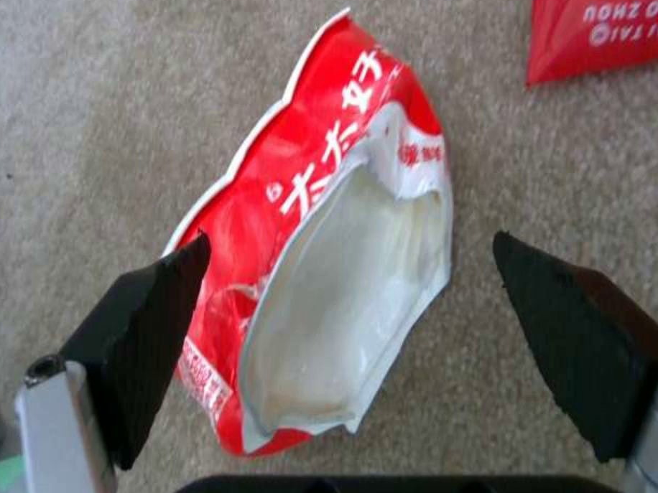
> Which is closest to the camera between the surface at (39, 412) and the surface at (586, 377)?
surface at (39, 412)
